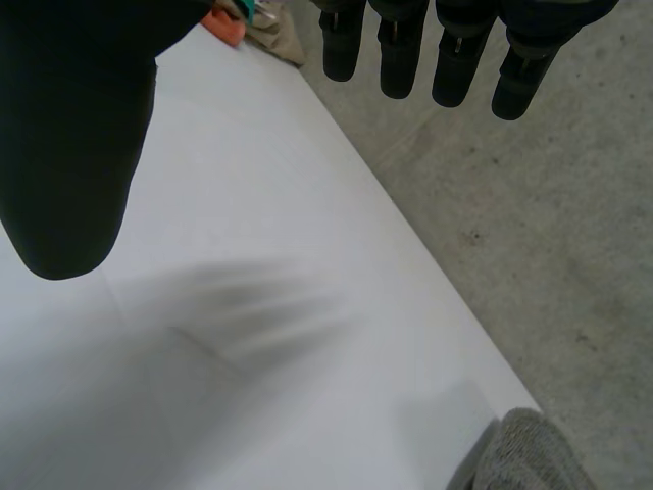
As seen in the photo, which lies farther from the camera: the grey towel @ (530, 453) or pixel (374, 126)?
=> pixel (374, 126)
How much farther from the camera is pixel (207, 39) than pixel (170, 458)?
=> 356 mm
Say the depth of pixel (633, 378).
=> 528 mm
Which one is less deep in the scene, pixel (446, 395) or pixel (194, 223)?
=> pixel (194, 223)
